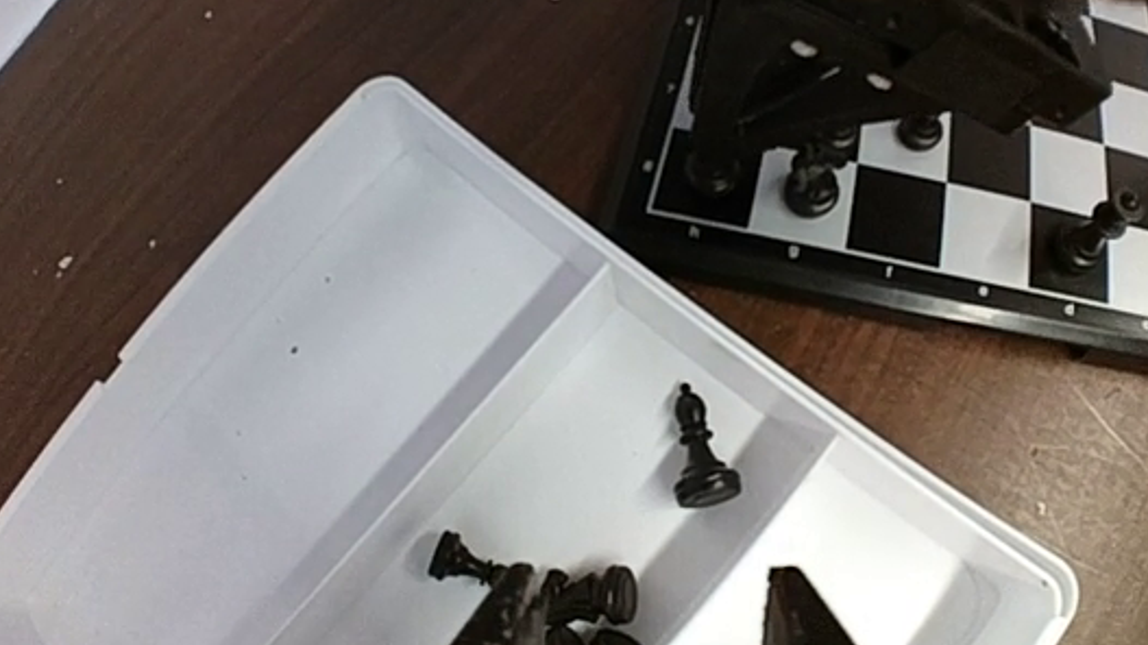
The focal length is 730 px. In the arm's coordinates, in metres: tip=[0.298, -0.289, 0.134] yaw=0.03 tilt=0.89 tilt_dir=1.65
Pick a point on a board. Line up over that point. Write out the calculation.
Board: pixel (939, 232)
Going straight down, the gripper lands at: (677, 582)
Gap right in the picture ≈ 0.087 m
Gap up in the picture ≈ 0.104 m
Picture right, in the arm's axes = (cos(yaw), sin(yaw)) = (cos(0.03), sin(0.03)) = (1.000, 0.030)
Picture up, in the arm's axes = (-sin(yaw), cos(yaw)) = (-0.030, 1.000)
Move = gap right × picture right + gap up × picture up = 0.087 × (1.000, 0.030) + 0.104 × (-0.030, 1.000) = (0.084, 0.107) m
Target = tip + move = (0.298, -0.289) + (0.084, 0.107) = (0.382, -0.182) m
Distance to move = √(0.084² + 0.107²) = 0.136 m
Lined up to begin with (within 0.02 m)? 0.136 ≥ 0.02, so no
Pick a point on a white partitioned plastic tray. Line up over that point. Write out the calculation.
White partitioned plastic tray: pixel (406, 351)
Going straight down, the gripper lands at: (677, 582)
Gap right in the picture ≈ -0.089 m
Gap up in the picture ≈ 0.071 m
Picture right, in the arm's axes = (cos(yaw), sin(yaw)) = (cos(0.03), sin(0.03)) = (1.000, 0.030)
Picture up, in the arm's axes = (-sin(yaw), cos(yaw)) = (-0.030, 1.000)
Move = gap right × picture right + gap up × picture up = -0.089 × (1.000, 0.030) + 0.071 × (-0.030, 1.000) = (-0.091, 0.068) m
Target = tip + move = (0.298, -0.289) + (-0.091, 0.068) = (0.207, -0.221) m
Distance to move = √((-0.091)² + 0.068²) = 0.114 m
Lined up to begin with (within 0.02 m)? 0.114 ≥ 0.02, so no
